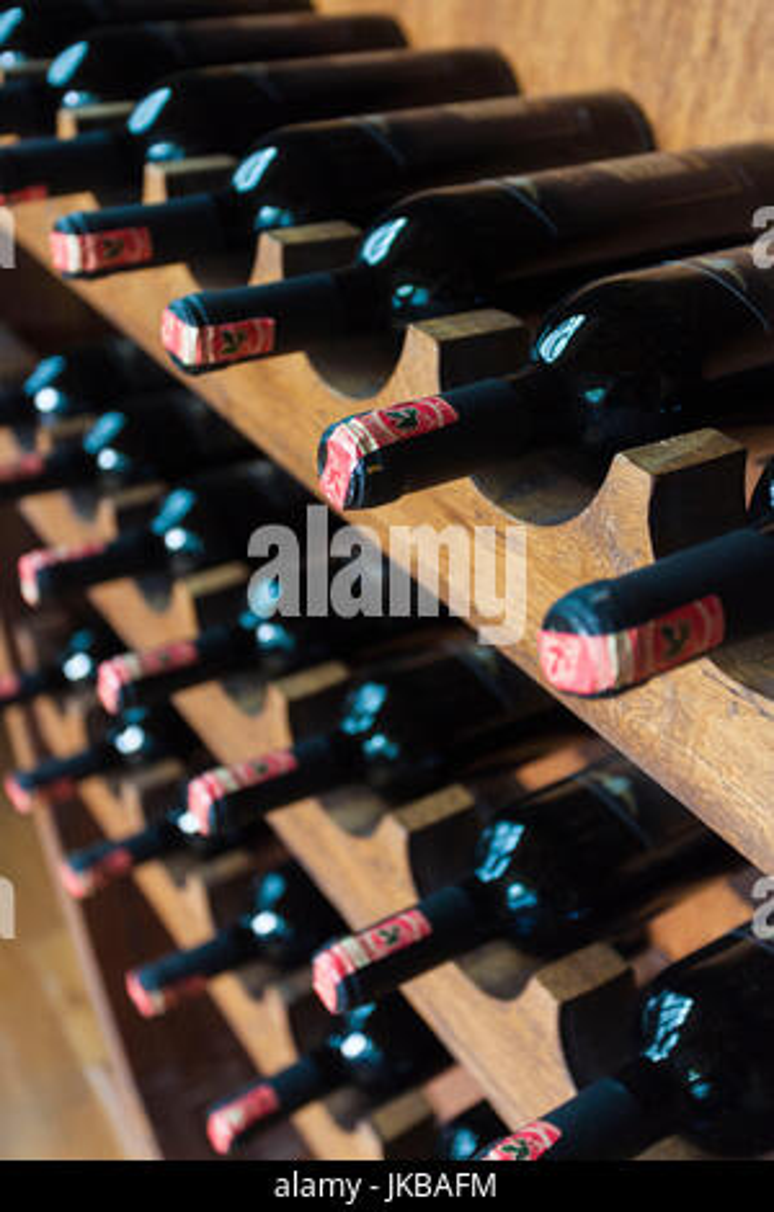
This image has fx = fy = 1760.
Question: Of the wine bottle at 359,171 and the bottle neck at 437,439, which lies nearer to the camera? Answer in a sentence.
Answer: Between the bottle neck at 437,439 and the wine bottle at 359,171, the nearer to the camera turns out to be the bottle neck.

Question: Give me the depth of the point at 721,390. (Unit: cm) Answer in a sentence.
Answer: Relative to the camera, the point at 721,390 sits at a depth of 65.9 cm.

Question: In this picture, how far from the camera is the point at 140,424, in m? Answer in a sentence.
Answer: From the viewpoint of this photo, the point at 140,424 is 1.041 m away.

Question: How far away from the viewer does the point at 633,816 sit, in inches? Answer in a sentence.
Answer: Looking through the camera, the point at 633,816 is about 30.9 in away.

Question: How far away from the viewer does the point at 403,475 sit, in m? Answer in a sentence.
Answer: Seen from the camera, the point at 403,475 lies at a depth of 0.596 m.

